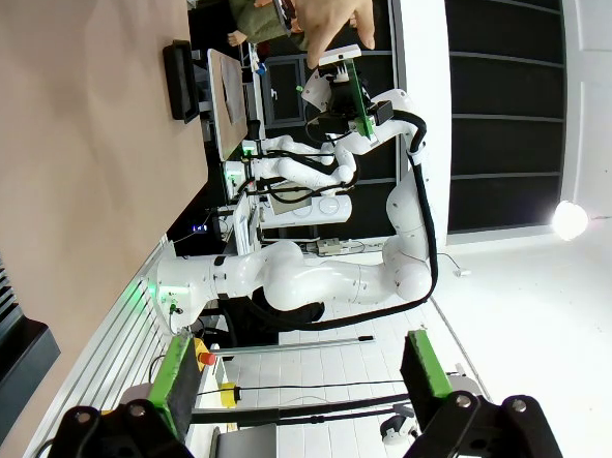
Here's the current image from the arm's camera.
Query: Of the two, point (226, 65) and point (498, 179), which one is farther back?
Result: Point (498, 179).
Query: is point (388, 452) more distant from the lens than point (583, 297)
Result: No.
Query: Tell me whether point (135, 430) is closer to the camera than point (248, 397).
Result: Yes.
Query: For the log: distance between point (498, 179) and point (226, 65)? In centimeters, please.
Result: 435 cm.
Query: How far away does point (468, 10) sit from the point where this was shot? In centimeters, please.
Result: 403 cm.
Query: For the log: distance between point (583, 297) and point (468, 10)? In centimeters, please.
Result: 390 cm.
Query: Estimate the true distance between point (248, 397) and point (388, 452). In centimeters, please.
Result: 133 cm.
